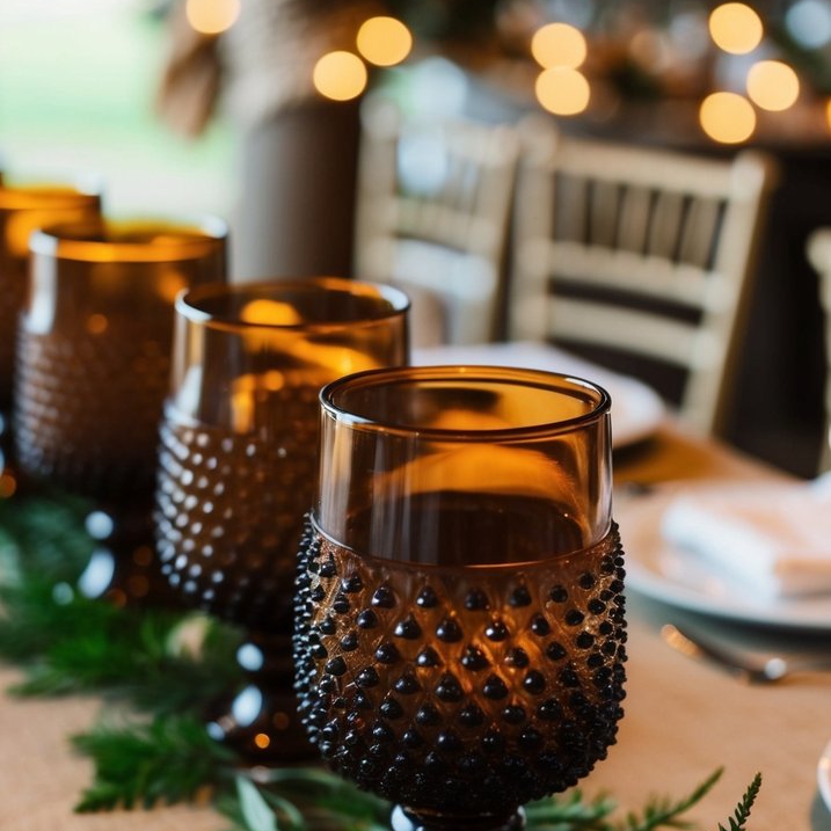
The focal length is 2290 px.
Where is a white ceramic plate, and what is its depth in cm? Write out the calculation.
Position in the image: (537, 356)
Endpoints: (416, 350), (663, 415)
Apparent span = sqrt((663 - 416)^2 + (415 - 350)^2) = 255 px
Actual span: about 12.2 cm
Depth = focal length * actual span / apparent span = 2290 * 12.2 / 255 = 109.6 cm
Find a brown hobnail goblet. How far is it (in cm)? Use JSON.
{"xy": [464, 617], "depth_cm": 61.1}
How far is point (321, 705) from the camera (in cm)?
63.2
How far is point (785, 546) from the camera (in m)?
0.840
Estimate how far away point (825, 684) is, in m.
0.803
